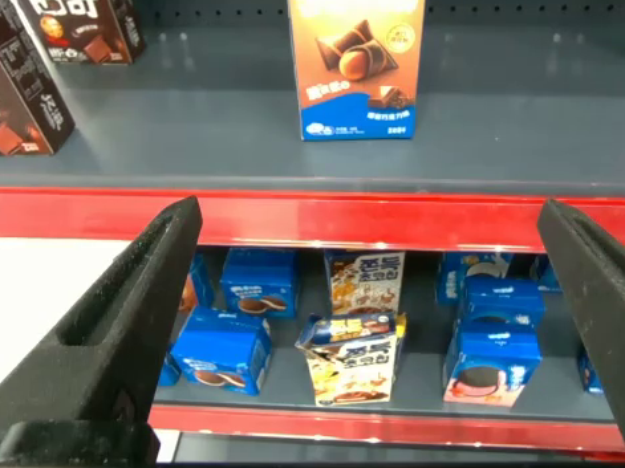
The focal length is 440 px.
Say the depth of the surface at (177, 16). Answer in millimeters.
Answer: 487
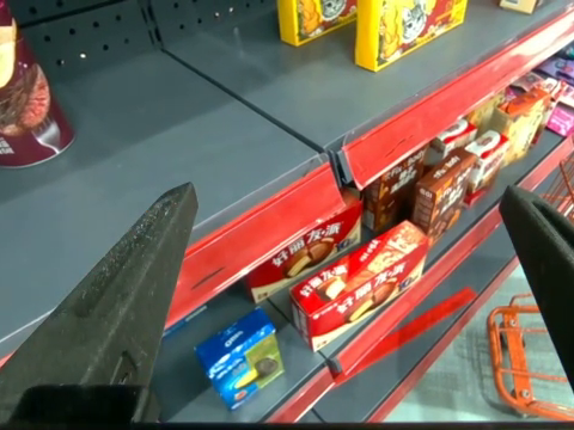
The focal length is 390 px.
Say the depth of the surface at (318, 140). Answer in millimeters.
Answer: 311
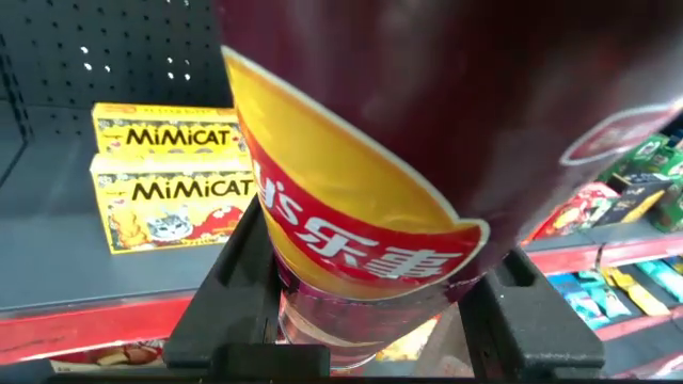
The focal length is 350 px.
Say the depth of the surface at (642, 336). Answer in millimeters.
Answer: 1119
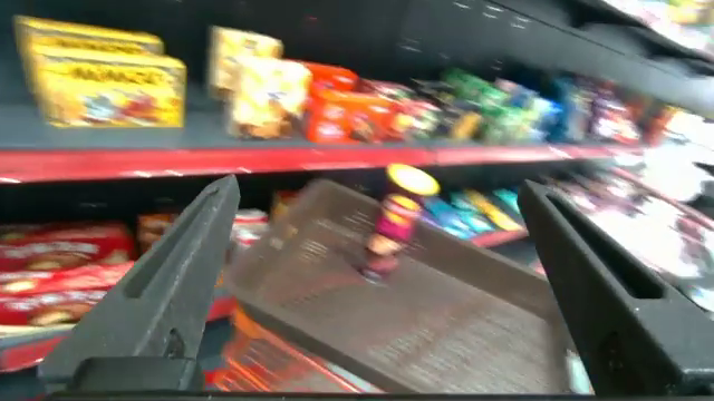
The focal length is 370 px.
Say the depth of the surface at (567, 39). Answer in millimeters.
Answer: 1229
